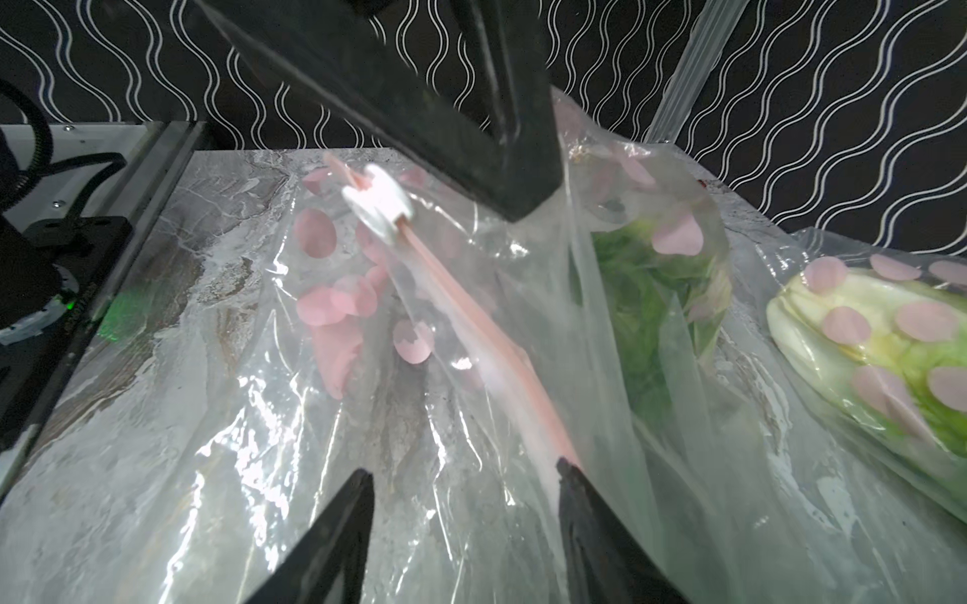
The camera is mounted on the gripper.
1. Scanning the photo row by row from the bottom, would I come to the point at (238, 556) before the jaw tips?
Yes.
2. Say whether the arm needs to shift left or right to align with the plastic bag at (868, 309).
Right.
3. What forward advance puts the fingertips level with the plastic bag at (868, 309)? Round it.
0.15 m.
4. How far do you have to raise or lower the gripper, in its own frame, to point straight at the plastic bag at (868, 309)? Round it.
0.03 m down.
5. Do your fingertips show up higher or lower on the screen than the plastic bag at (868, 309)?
Lower.
